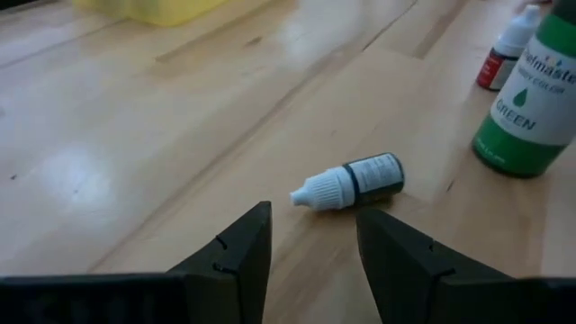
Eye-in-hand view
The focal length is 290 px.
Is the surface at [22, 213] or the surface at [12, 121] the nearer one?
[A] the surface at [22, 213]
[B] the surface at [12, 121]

A

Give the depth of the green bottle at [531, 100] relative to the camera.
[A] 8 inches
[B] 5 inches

B

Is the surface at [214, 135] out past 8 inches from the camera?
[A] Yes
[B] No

B

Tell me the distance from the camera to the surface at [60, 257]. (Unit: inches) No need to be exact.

5 inches.

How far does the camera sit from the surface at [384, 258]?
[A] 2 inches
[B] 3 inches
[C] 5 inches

B

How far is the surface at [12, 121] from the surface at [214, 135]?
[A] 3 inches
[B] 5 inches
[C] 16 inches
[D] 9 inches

B

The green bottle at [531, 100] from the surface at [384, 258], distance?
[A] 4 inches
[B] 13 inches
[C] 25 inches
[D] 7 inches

A

